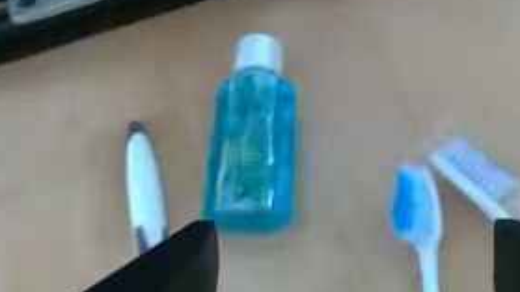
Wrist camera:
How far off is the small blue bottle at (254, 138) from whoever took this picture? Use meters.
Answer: 0.237 m.
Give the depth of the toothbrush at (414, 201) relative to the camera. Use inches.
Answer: 8.5 in.
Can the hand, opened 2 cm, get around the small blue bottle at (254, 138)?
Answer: No.
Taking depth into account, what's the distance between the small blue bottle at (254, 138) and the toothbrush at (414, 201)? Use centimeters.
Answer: 6.6 cm.
